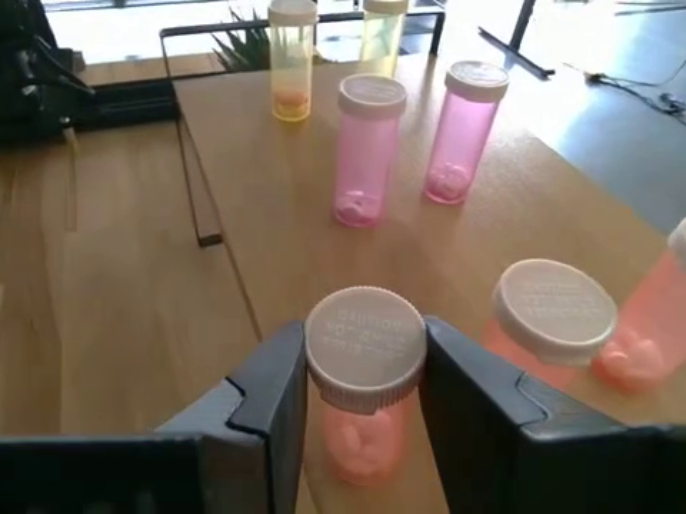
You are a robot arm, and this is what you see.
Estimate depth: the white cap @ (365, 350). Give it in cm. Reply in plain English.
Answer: It's roughly 9.5cm from the lens.
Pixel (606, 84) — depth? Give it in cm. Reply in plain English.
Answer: 278.1cm from the camera.
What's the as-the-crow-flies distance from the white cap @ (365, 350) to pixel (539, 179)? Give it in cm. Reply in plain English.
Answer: Close to 19.9cm.
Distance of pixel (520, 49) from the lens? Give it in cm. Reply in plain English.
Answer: Somewhere near 300.6cm.
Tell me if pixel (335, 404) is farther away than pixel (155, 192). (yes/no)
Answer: No.
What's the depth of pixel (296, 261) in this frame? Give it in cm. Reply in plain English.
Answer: Maybe 19.5cm.
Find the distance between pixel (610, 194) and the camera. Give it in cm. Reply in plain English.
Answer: Roughly 25.3cm from the viewpoint.
